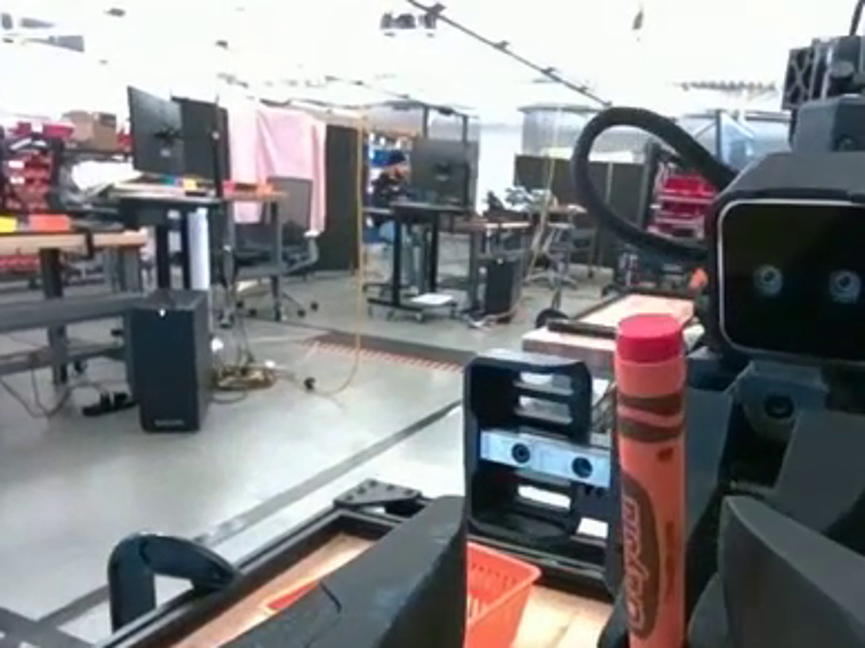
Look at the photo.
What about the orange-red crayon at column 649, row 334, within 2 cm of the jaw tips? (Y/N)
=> N.
